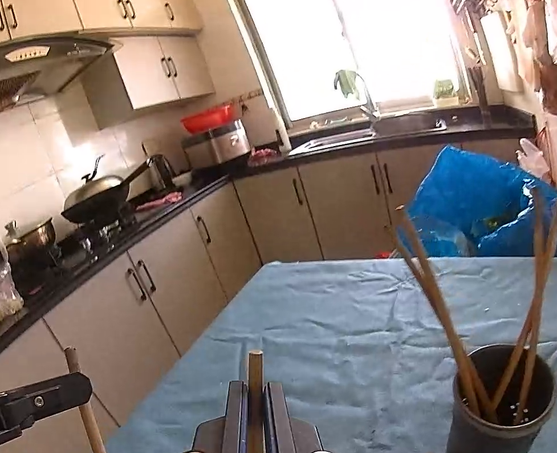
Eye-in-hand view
Based on this photo, what's the distance between the blue plastic bag @ (472, 207) and the blue cloth @ (341, 316), in millimeters?
490
Tell me which of the blue cloth @ (341, 316) and the blue plastic bag @ (472, 207) is more distant from the lens.
blue plastic bag
What distance is there between point (129, 18) and point (223, 430), in millimeters?
1916
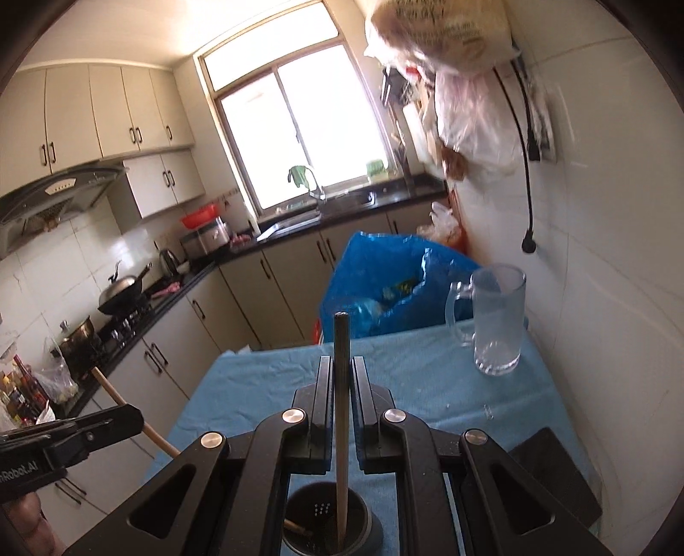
Based on this photo, what's the distance between point (183, 431) and the dark utensil cup @ (327, 522), in millimeters?
384
Tell me which of the dark utensil cup @ (327, 522) and point (379, 170) is more distant from the lens.
point (379, 170)
What distance is there between point (273, 130) and point (275, 246), in millimeters?
1010
